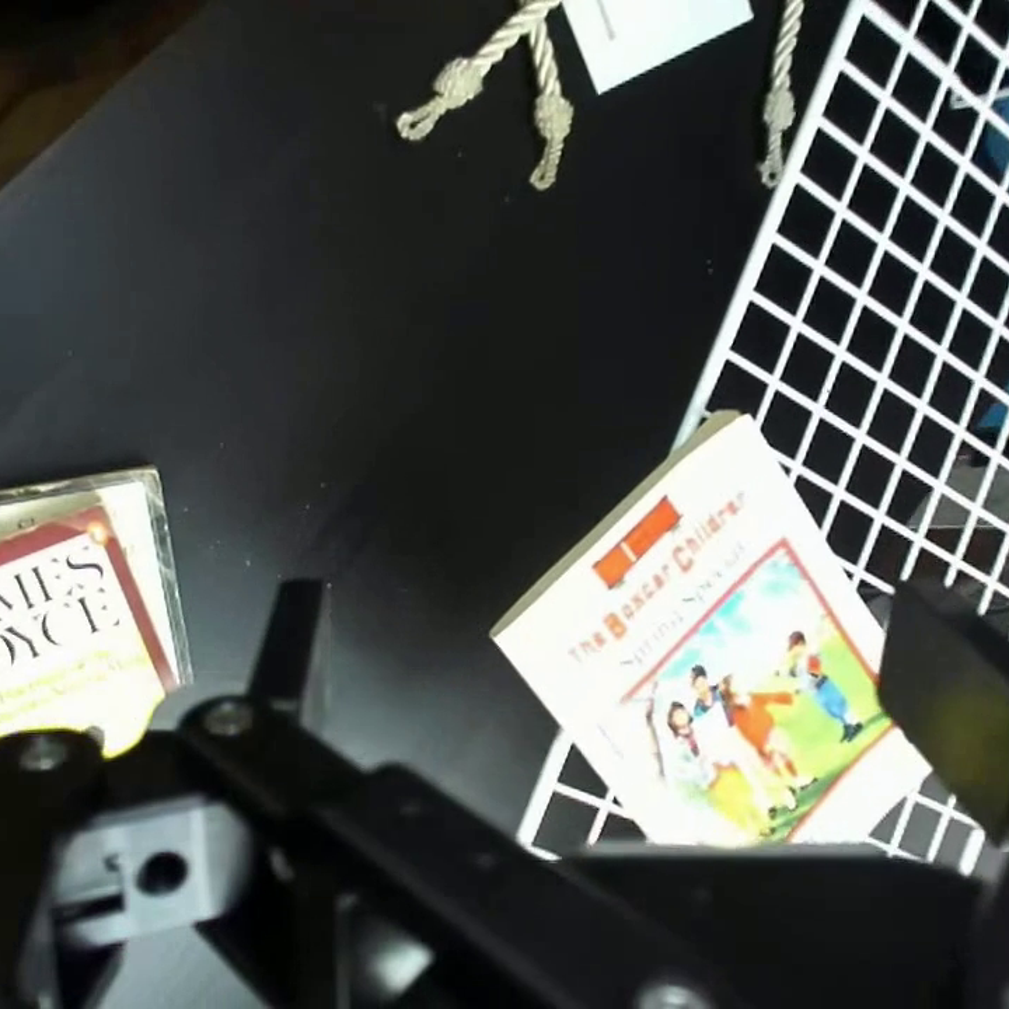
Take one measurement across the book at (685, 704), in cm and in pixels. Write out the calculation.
Physical span ≈ 13.4 cm
Endpoints: (598, 772), (848, 581)
Apparent span = √((848 - 598)² + (772 - 581)²) = 315 px
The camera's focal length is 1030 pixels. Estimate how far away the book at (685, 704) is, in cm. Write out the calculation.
Distance = focal length · physical span / apparent span = 1030 · 13.4 / 315 = 43.8 cm
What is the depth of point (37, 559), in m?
0.468
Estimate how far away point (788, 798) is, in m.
0.431
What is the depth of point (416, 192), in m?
0.560
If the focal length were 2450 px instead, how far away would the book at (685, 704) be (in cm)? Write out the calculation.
Distance = focal length · physical span / apparent span = 2450 · 13.4 / 315 = 104.2 cm
